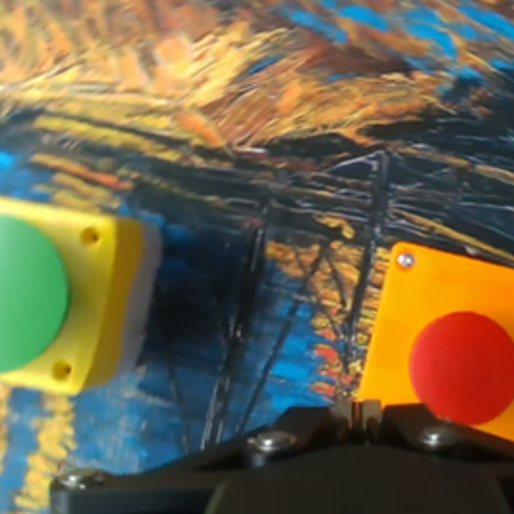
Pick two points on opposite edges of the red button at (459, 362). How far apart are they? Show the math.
Physical span ≈ 3.9 cm
Endpoints: (426, 328), (505, 408)
Span in pixels = √((505 - 426)² + (408 - 328)²) = 112 px
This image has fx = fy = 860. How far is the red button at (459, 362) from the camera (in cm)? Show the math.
Depth = focal length × physical span / span in pixels = 860 × 3.9 / 112 = 29.9 cm
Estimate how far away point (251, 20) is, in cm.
40.8
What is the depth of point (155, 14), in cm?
41.0
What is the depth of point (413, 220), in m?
0.395
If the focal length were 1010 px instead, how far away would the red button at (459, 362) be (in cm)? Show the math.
Depth = focal length × physical span / span in pixels = 1010 × 3.9 / 112 = 35.2 cm
